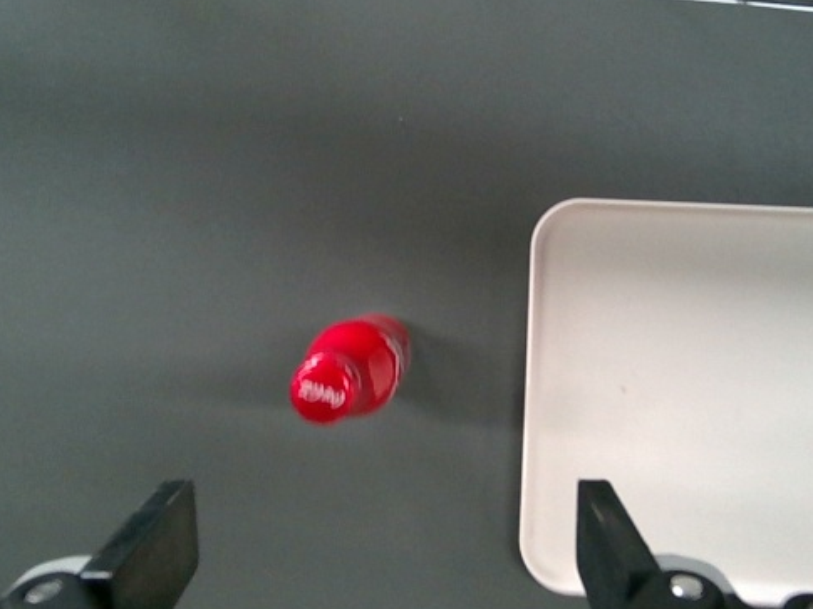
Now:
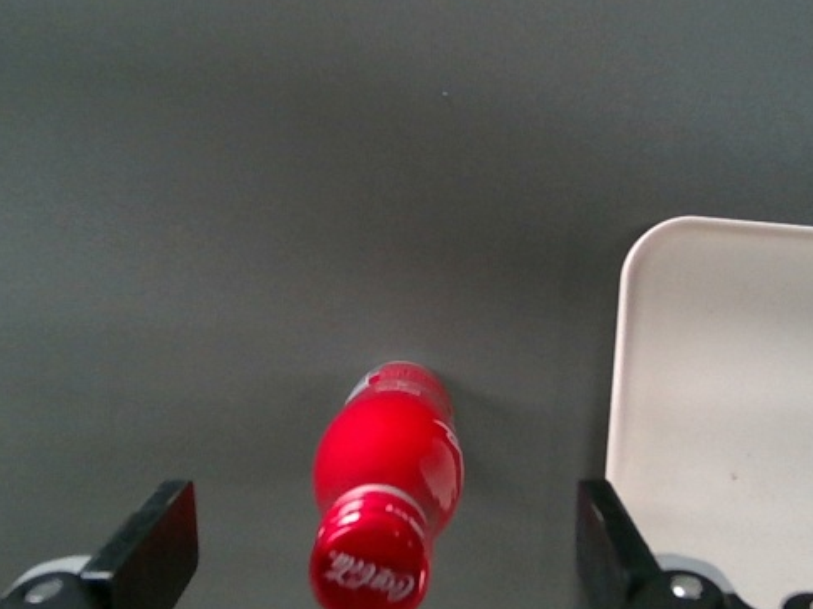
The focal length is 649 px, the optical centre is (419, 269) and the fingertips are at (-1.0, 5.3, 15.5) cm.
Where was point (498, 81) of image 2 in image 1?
[440, 108]
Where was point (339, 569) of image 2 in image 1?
[303, 389]
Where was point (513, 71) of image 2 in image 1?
[451, 100]
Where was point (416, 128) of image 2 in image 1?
[381, 145]
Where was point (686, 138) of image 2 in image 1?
[579, 142]
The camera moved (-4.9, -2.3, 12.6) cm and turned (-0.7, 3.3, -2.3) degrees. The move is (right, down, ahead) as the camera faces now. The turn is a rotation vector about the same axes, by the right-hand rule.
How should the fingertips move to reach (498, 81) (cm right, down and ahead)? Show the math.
In image 1: (440, 108)
Lens distortion: small
Corrected for the turn = (440, 108) rotated by (0.7, -3.3, 2.3) degrees = (409, 100)
Parallax in x = 409 − 498 = -89 px
Pixels from centre = 409 − 419 = -10 px
Depth = (focal length × move right − pixels from centre × move ahead) / parallax = (649 × (-4.9) − (-10) × 12.6) / (-89) = (-3180.1 − (-126)) / (-89) = -3054.1 / (-89) = 34.3 cm
Right of the camera = (x − centre x) × depth / focal length = (498 − 419) × 34.3 / 649 = 4.2 cm
Down from the camera = (y − centre y) × depth / focal length = (81 − 269) × 34.3 / 649 = -9.9 cm
Offset = (right, down, depth) − fingertips = (4.2, -9.9, 34.3) − (-1.0, 5.3, 15.5) = (5.2, -15.2, 18.8) cm
Between the fingers? no
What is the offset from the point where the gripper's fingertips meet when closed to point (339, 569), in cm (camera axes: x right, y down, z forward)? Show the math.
In image 1: (303, 389)
Lens distortion: small
Corrected for the turn = (303, 389) rotated by (0.7, -3.3, 2.3) degrees = (260, 377)
Parallax in y = 377 − 569 = -192 px
Pixels from centre = 377 − 269 = 108 px
Depth = (focal length × move down − pixels from centre × move ahead) / parallax = (649 × (-2.3) − 108 × 12.6) / (-192) = (-1492.7 − 1360.8) / (-192) = -2853.5 / (-192) = 14.9 cm
Right of the camera = (x − centre x) × depth / focal length = (339 − 419) × 14.9 / 649 = -1.8 cm
Down from the camera = (y − centre y) × depth / focal length = (569 − 269) × 14.9 / 649 = 6.9 cm
Offset = (right, down, depth) − fingertips = (-1.8, 6.9, 14.9) − (-1.0, 5.3, 15.5) = (-0.8, 1.6, -0.6) cm
Between the fingers? maybe
